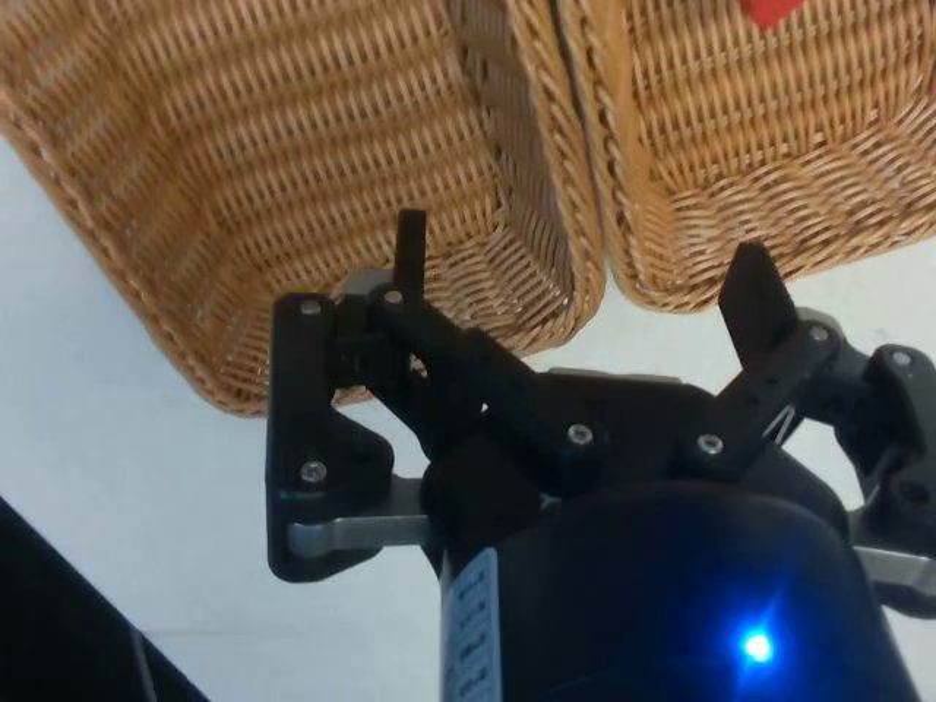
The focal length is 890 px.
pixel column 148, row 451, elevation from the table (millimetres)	0
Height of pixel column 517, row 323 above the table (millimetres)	52
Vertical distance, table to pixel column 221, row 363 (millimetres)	49
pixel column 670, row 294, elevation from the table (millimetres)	62
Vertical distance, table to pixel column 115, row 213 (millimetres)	46
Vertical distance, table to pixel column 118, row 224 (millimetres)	49
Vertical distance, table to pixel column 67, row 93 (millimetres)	32
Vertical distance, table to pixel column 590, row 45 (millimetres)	58
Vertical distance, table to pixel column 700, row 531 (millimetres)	299
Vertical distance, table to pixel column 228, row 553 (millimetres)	0
